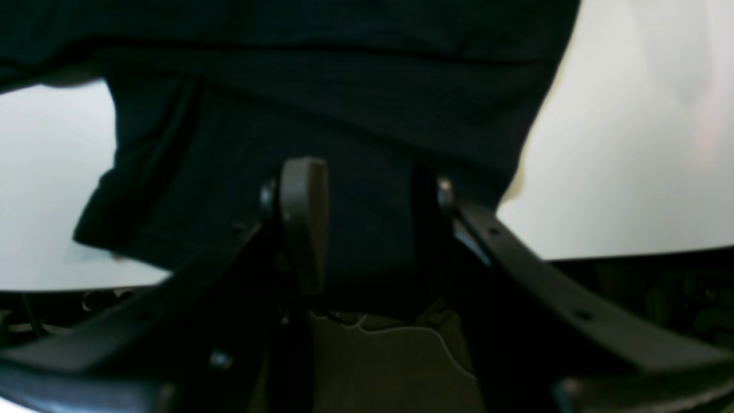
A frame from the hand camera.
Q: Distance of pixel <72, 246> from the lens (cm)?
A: about 15.7 cm
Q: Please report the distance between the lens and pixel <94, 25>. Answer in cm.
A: about 16.7 cm
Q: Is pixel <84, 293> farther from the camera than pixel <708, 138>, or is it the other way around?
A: pixel <708, 138>
